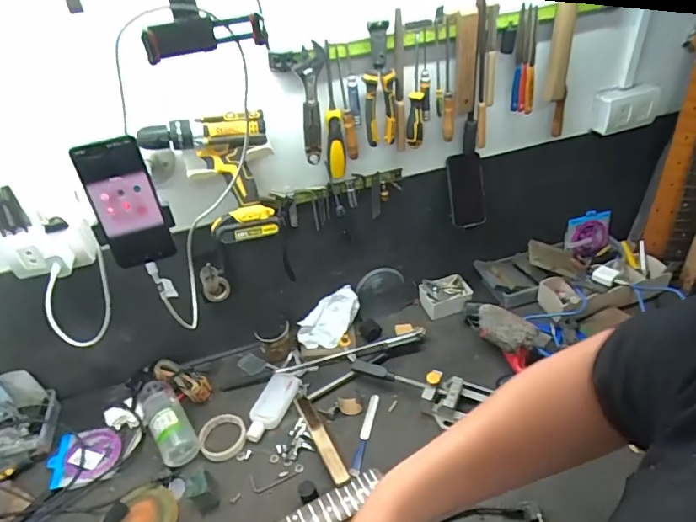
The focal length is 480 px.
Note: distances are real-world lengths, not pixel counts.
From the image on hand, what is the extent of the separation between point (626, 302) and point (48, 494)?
3.899ft

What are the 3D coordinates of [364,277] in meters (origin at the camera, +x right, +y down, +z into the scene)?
(0.036, 0.036, 1.060)

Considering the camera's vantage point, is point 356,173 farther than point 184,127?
Yes

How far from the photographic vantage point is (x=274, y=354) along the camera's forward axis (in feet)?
3.366

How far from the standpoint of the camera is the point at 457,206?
103.5 cm

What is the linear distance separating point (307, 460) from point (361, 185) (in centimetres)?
51.1

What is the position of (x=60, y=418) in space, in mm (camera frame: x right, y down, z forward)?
(-586, 322, 979)

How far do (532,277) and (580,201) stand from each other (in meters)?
0.209

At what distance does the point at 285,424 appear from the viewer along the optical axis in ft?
3.003

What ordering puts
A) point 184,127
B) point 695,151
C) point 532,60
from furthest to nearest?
point 695,151
point 532,60
point 184,127

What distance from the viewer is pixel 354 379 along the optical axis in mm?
956

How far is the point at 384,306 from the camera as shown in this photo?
1.123 metres

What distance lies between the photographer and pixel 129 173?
1.925 ft

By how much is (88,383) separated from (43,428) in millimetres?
113

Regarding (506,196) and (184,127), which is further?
(506,196)

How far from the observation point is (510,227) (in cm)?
109.1

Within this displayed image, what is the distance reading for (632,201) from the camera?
110.3 cm

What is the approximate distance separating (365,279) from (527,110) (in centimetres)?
46.9

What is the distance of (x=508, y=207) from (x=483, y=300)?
0.214 meters

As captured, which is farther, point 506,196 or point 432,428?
point 506,196

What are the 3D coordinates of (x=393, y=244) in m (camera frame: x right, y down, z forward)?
(0.097, -0.035, 1.032)

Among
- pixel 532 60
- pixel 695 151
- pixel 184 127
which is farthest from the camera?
pixel 695 151

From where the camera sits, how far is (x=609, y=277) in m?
1.025
